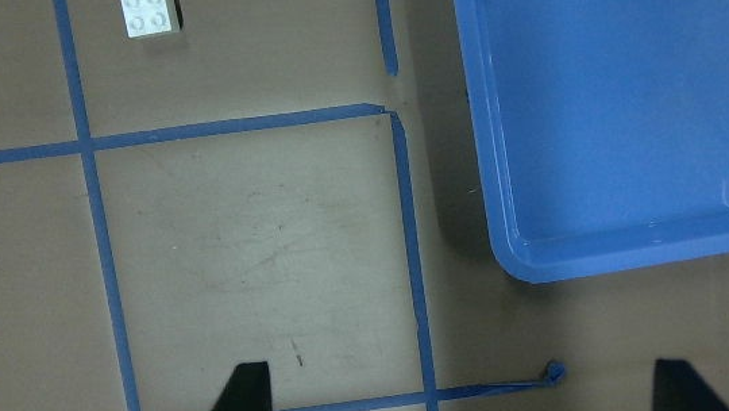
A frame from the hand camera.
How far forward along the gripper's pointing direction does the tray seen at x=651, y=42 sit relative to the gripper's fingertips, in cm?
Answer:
34cm
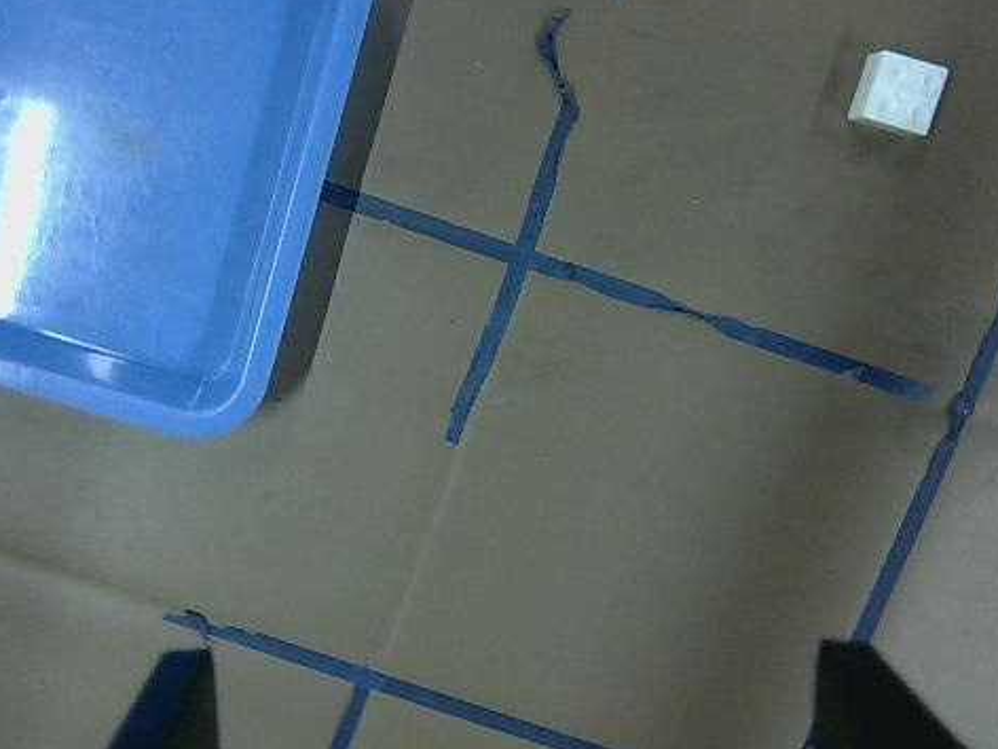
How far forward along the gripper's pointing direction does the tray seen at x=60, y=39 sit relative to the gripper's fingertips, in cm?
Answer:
34cm
